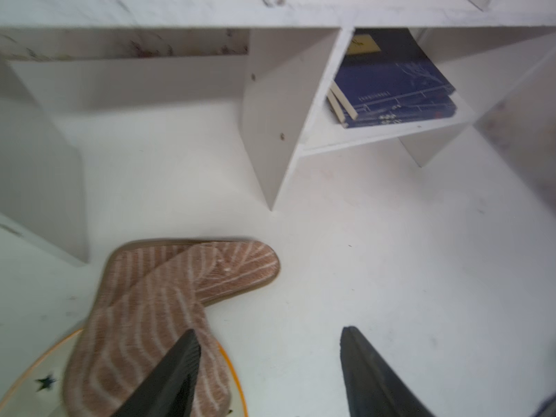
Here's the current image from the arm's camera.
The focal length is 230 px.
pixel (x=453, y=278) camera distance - 37 centimetres.
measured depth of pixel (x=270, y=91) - 26 centimetres.
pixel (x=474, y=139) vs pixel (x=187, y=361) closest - Pixel (x=187, y=361).
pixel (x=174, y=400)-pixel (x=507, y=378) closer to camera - Pixel (x=174, y=400).
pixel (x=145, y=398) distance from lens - 6 centimetres.
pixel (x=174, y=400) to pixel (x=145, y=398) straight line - 1 centimetre.
